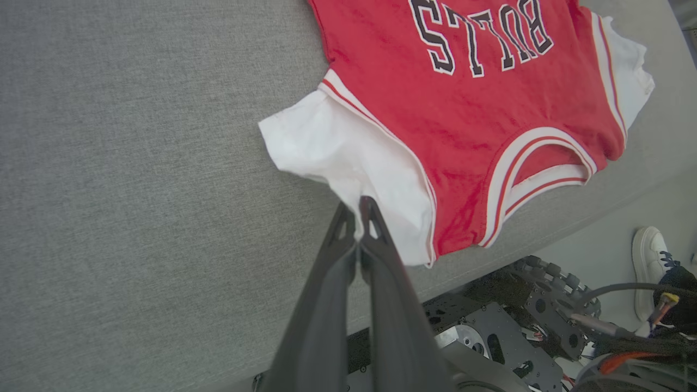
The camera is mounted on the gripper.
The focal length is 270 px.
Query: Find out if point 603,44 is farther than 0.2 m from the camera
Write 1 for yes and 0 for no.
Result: 1
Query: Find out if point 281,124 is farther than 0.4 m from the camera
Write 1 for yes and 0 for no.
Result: 0
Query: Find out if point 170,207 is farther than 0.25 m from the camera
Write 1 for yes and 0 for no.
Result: 0
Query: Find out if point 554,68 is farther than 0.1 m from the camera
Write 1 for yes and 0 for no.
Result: 1
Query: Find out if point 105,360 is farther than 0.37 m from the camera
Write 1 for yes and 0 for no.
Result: 0
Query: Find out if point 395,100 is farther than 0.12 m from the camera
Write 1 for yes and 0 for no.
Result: 1
